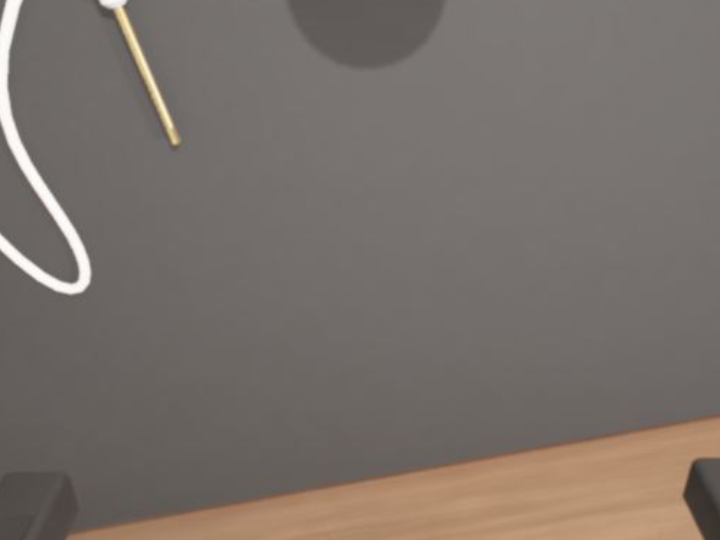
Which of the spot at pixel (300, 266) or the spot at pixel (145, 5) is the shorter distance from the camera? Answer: The spot at pixel (145, 5)
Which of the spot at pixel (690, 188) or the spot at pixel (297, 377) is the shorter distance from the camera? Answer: The spot at pixel (690, 188)
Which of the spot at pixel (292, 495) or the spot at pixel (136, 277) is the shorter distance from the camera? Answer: The spot at pixel (136, 277)
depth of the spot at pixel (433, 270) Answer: 48.7 cm
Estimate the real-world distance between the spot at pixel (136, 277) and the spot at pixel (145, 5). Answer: 17.6 cm
